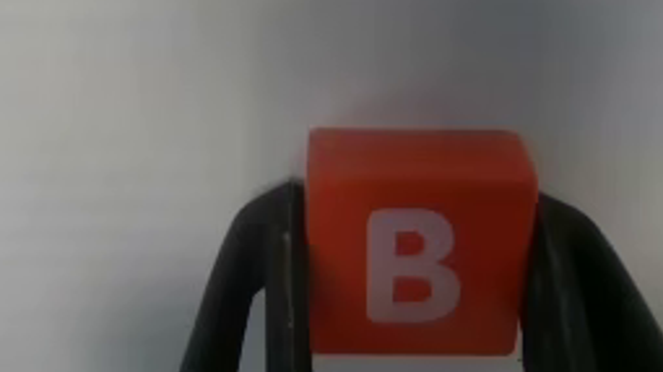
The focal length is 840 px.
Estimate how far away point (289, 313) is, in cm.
9.9
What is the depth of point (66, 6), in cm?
10.9
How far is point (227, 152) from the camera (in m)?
0.12
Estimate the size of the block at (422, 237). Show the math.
Physical size ≈ 3.1 cm
Edges: (422, 131), (422, 352)
Size in pixels = 352 − 131 = 221 px
